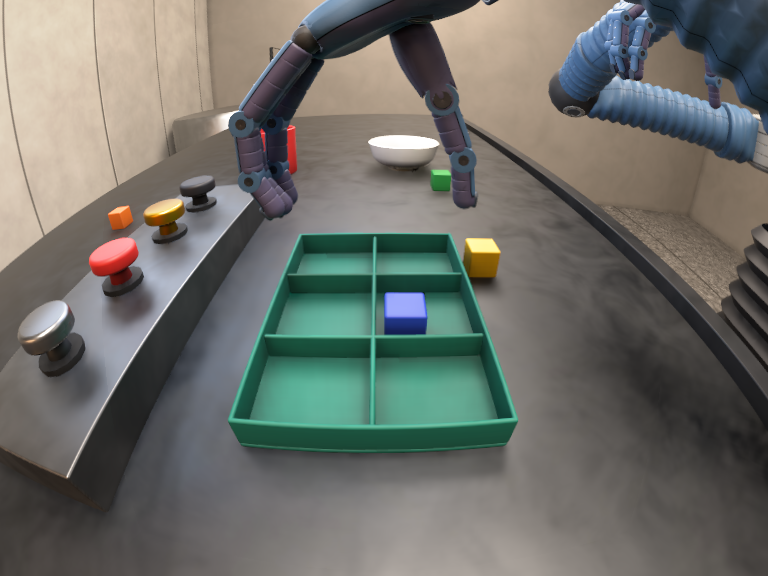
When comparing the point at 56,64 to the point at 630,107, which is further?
the point at 56,64

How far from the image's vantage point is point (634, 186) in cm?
296.6

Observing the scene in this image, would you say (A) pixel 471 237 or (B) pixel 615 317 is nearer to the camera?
(B) pixel 615 317

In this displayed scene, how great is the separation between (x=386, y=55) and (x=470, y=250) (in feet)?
9.014

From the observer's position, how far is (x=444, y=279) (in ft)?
0.958

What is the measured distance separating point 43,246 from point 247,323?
506mm

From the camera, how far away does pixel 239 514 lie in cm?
14.4

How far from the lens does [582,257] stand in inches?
14.41

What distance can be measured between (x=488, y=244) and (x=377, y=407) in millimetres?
193

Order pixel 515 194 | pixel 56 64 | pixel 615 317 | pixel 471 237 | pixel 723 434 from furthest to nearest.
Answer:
pixel 56 64 > pixel 515 194 > pixel 471 237 > pixel 615 317 > pixel 723 434

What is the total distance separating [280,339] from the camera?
226 mm

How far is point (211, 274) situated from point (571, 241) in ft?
1.315

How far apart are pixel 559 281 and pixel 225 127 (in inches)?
79.17

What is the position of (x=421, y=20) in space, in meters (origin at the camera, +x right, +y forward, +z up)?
(0.019, 0.150, 0.139)

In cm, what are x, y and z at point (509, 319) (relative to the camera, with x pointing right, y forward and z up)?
(10.1, 27.6, -2.5)

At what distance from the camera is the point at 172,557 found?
0.118m

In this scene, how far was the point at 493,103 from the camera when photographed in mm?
2615

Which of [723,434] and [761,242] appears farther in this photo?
[761,242]

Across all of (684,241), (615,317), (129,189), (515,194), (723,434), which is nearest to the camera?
(723,434)

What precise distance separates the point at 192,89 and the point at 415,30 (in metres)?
2.827

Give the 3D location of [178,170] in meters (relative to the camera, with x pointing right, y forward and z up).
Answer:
(-0.489, 0.729, 0.280)

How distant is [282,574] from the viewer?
12.1 cm

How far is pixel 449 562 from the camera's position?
0.420 feet
